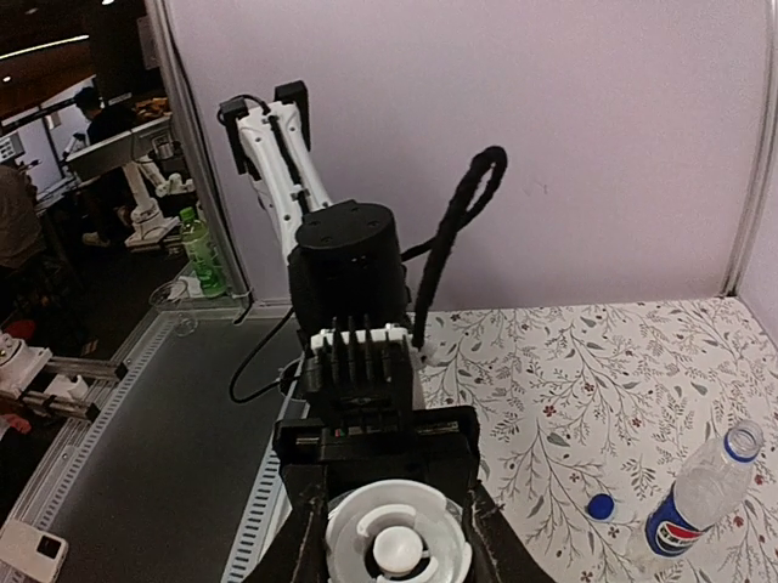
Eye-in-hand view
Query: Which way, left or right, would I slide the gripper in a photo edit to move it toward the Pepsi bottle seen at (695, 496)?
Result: right
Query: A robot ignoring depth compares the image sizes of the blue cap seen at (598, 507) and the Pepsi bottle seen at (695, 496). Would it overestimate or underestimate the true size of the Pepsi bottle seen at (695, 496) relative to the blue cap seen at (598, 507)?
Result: overestimate
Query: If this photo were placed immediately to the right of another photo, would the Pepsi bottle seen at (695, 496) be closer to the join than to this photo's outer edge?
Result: no
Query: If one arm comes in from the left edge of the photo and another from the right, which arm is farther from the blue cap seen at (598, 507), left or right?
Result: left
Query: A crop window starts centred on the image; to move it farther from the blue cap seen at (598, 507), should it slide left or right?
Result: left
